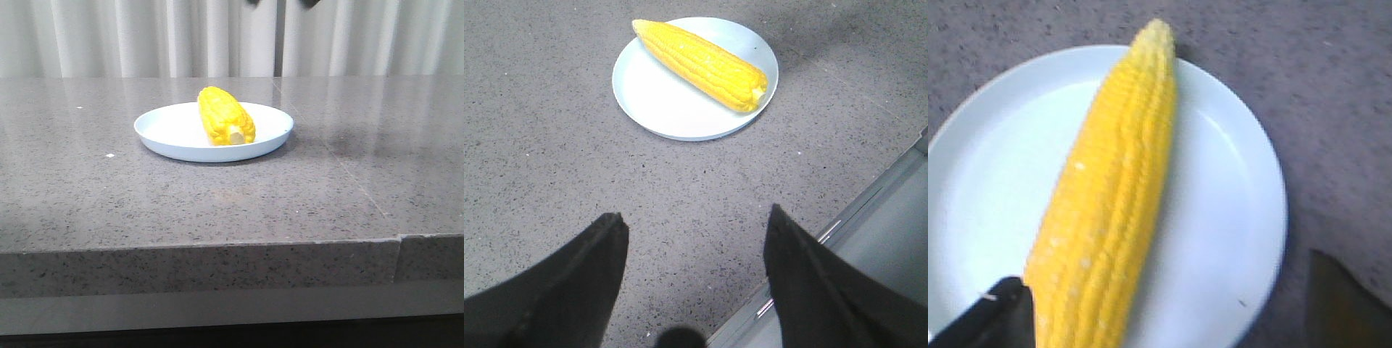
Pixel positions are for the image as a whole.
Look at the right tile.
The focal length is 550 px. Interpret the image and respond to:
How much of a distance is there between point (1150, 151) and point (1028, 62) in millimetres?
91

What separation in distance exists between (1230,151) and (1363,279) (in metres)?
0.088

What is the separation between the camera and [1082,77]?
0.970 ft

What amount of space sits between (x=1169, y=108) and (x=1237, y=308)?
9.7 cm

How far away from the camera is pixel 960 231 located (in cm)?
28.2

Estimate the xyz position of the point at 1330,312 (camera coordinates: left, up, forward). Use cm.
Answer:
(-3.1, -2.5, 10.1)

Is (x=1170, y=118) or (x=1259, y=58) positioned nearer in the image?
(x=1170, y=118)

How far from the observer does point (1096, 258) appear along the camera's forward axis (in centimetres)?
23.0

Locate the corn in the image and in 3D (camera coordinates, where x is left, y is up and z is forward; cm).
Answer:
(1109,210), at (2.2, -1.6, 23.5)

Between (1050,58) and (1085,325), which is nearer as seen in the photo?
(1085,325)

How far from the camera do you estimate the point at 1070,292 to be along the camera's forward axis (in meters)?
0.224

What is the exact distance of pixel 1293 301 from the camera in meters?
0.266

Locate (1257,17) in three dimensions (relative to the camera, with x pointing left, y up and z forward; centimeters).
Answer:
(-5.6, 8.9, 31.4)

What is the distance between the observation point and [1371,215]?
276 millimetres

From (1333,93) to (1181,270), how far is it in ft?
0.411

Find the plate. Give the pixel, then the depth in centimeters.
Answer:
[1220, 197], 27.8 centimeters

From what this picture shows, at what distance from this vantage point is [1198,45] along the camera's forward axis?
0.311 m

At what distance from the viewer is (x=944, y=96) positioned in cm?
31.1

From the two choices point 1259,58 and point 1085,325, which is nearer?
point 1085,325
